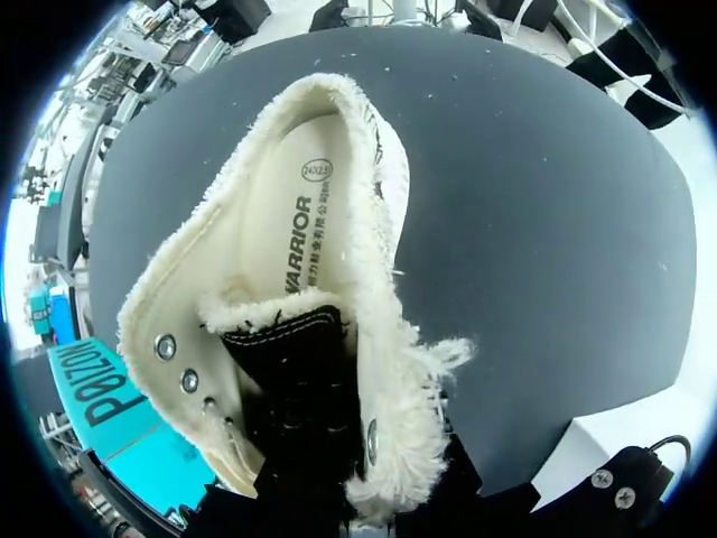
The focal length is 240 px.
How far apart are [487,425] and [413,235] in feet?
0.503

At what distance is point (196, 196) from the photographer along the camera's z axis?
6.30 inches

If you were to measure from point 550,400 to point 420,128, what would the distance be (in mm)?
230

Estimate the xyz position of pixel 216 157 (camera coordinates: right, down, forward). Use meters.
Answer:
(-0.127, -0.101, 0.156)

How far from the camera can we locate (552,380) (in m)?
0.127

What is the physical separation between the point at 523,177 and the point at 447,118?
0.066m

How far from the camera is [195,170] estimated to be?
6.30 inches

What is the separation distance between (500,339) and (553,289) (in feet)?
0.174

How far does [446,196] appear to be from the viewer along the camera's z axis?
0.133 meters

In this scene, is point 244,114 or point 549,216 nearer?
point 549,216

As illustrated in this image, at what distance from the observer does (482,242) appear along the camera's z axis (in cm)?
13.2

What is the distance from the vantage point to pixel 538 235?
0.125 m

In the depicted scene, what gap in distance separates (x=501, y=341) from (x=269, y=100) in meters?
0.255

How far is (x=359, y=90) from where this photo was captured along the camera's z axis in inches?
5.16

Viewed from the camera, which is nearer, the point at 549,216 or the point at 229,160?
the point at 549,216

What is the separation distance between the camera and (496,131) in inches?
4.89

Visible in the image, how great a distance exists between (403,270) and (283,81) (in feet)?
0.621

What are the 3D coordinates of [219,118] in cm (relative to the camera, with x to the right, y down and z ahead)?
(-13.8, -14.9, 15.5)

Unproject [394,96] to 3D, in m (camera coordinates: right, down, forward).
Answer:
(0.021, -0.127, 0.133)

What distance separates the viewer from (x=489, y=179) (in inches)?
5.04

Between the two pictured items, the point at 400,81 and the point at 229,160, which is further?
the point at 229,160
